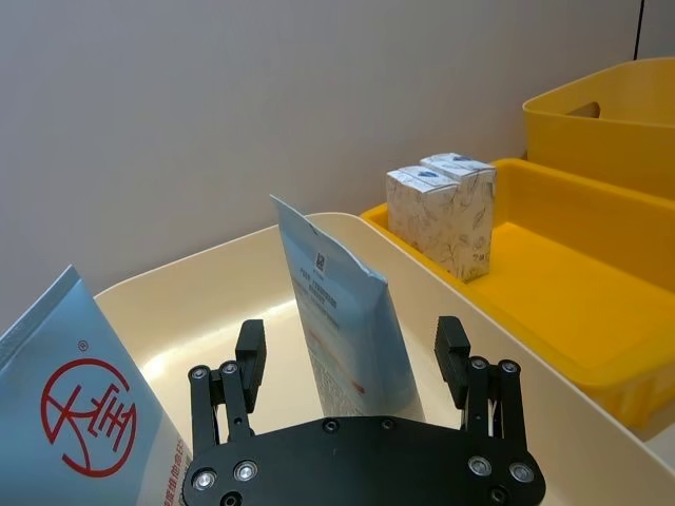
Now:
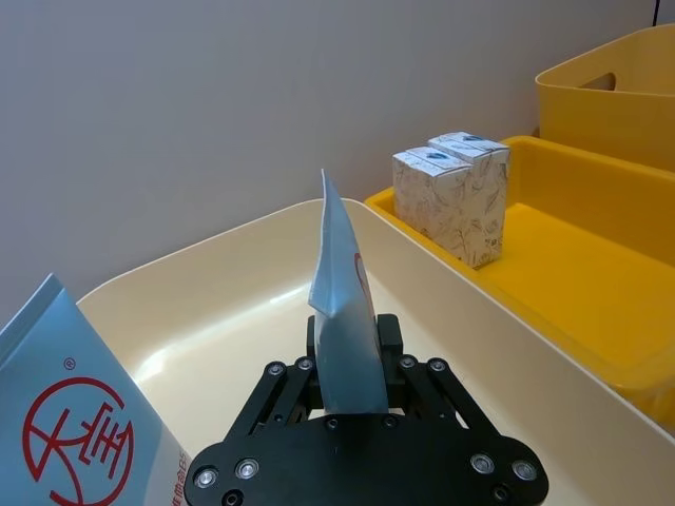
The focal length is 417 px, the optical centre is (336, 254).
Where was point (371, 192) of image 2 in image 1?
[367, 207]
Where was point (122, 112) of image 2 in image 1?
[133, 126]
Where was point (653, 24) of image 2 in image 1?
[634, 58]
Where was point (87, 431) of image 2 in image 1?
[95, 407]
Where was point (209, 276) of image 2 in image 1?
[208, 284]
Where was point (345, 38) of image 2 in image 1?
[344, 63]
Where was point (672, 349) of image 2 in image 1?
[637, 353]
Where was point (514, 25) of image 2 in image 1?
[502, 56]
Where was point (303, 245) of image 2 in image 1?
hidden
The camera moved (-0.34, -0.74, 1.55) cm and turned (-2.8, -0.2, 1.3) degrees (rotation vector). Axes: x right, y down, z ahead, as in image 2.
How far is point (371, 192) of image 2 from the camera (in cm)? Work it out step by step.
Same point in image 1: (367, 207)
Lens distortion: small
Without the rotation = (367, 207) rotated by (2.8, 0.2, -1.3) degrees = (367, 186)
Parallax in y = 186 - 192 = -6 px, too small to triangulate
Estimated depth: about 39.2 cm
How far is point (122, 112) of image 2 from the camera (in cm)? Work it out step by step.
Same point in image 1: (133, 126)
Lens distortion: small
Without the rotation = (133, 126) rotated by (2.8, 0.2, -1.3) degrees = (128, 108)
Parallax in x = 128 - 122 = 6 px, too small to triangulate
Estimated depth: about 28.7 cm
